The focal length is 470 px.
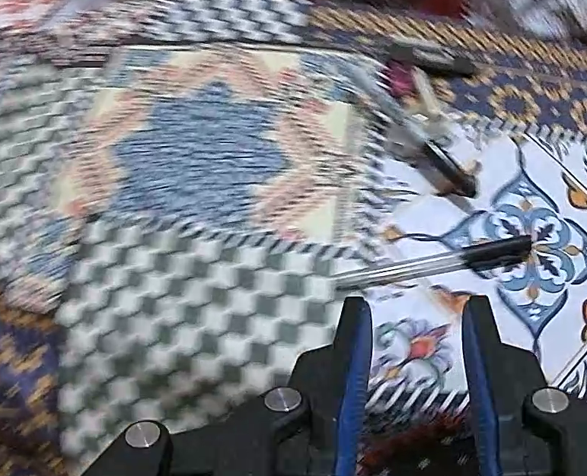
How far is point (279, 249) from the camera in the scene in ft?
0.951

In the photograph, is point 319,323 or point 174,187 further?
point 174,187

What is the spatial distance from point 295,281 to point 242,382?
0.222 ft

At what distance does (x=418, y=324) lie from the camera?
261 mm

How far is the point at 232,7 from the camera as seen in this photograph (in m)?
0.399

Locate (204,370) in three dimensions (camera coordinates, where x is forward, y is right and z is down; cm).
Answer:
(26.1, -5.4, 7.6)

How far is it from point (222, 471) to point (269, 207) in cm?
24.0

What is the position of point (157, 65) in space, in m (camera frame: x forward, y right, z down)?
(0.379, -0.126, -0.144)

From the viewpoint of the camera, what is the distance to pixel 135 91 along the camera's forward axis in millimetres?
365

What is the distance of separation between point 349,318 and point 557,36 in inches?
18.01

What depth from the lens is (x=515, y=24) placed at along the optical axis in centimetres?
40.9

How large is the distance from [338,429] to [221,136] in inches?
11.05

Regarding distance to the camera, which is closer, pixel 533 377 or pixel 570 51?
pixel 533 377

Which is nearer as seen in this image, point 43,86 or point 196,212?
point 196,212

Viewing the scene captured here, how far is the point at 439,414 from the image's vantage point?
24.1 cm

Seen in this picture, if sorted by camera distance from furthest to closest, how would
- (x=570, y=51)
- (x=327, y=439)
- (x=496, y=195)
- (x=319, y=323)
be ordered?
(x=570, y=51) → (x=496, y=195) → (x=319, y=323) → (x=327, y=439)

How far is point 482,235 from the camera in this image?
282 mm

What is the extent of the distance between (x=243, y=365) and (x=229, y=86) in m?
0.212

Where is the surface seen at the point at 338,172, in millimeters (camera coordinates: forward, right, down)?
(311, 30, -44)

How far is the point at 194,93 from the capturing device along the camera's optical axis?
0.352 m

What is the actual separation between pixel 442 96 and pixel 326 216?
13.7 cm

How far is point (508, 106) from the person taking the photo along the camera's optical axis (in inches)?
12.91

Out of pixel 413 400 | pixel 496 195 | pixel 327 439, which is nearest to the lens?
pixel 327 439
